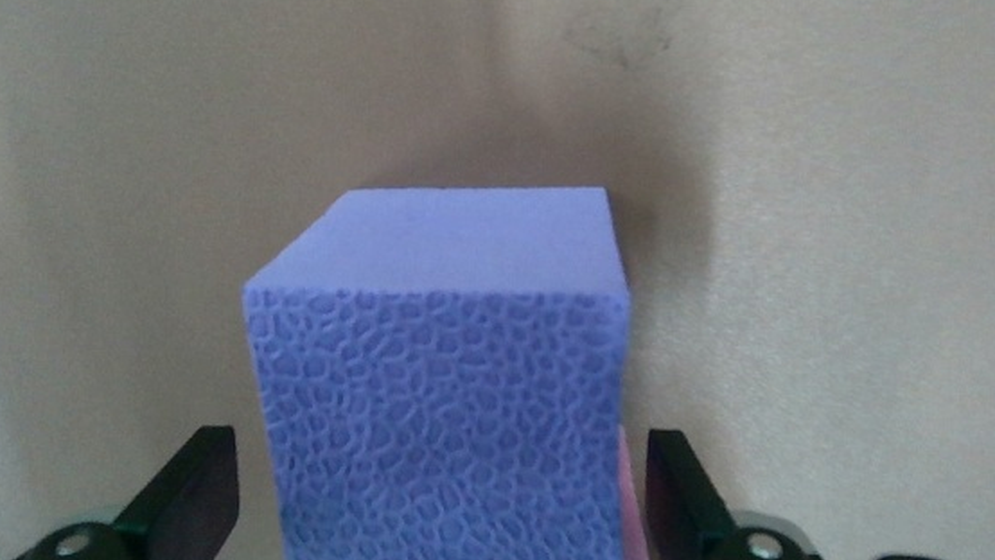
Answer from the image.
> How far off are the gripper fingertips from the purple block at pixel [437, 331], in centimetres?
About 7.5 cm
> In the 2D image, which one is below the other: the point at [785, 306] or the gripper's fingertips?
The gripper's fingertips
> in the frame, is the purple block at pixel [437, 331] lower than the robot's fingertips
No
